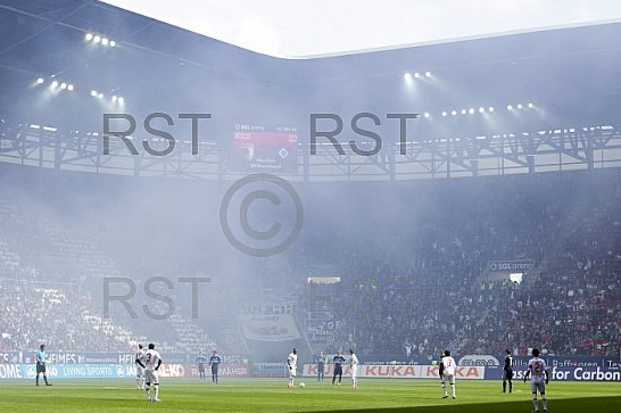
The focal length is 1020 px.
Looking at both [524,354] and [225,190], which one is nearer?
[524,354]

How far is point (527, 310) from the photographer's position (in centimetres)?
6854

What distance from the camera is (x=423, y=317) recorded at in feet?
236

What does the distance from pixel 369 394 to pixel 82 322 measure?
33.4m

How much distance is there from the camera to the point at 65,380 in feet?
179

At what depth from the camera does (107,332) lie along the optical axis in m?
66.9

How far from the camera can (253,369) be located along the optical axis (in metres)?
68.7

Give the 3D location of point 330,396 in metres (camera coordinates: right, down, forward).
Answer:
(0.70, 6.66, 35.89)

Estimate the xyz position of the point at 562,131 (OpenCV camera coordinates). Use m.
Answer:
(18.06, -5.39, 74.47)

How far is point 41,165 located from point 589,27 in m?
39.4

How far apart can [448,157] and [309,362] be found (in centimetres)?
2003

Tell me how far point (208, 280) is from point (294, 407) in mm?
48238

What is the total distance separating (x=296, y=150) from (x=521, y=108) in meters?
16.9

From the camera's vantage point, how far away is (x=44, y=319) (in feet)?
210

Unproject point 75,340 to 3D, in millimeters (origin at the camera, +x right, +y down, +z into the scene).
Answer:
(-14875, 8504, 64083)

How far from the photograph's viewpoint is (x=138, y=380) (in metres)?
37.8

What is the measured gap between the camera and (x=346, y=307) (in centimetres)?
7409

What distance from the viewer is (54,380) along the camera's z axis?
54.4 m

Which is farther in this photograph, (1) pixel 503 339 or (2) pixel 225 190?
(2) pixel 225 190

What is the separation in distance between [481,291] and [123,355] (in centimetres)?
2582

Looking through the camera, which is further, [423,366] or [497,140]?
[497,140]
